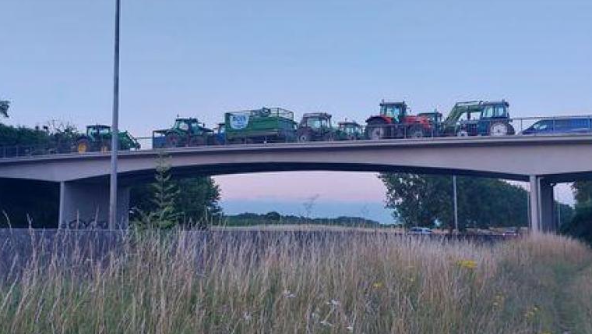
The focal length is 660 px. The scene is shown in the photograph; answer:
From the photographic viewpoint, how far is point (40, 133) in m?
70.5

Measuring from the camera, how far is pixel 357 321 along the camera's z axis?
5553 millimetres

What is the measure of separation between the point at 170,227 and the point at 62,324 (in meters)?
4.20

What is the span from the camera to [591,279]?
16.2 meters

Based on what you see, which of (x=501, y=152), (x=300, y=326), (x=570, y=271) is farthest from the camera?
(x=501, y=152)

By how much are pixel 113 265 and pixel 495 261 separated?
33.8 ft

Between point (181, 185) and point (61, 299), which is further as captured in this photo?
point (181, 185)

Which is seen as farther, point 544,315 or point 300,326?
point 544,315

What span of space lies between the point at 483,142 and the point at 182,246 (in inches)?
1289

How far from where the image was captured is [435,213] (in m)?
75.3

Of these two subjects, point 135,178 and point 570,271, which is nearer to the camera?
point 570,271

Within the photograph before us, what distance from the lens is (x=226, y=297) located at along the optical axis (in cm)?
568

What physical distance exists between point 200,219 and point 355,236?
284 centimetres

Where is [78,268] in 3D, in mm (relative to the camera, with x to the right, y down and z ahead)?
(-2120, 990, 6486)

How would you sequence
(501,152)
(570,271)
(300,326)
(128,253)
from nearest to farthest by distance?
(300,326) → (128,253) → (570,271) → (501,152)

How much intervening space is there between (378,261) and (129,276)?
13.9ft

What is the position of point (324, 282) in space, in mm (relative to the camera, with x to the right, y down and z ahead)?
(292, 1189, 6817)

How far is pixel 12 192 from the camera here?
6343 centimetres

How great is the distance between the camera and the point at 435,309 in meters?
6.92

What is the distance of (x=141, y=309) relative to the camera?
16.4 feet

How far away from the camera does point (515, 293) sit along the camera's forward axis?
36.5ft

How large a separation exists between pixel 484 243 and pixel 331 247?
1073cm

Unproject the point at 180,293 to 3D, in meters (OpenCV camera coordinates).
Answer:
(-0.94, 1.03, 5.43)
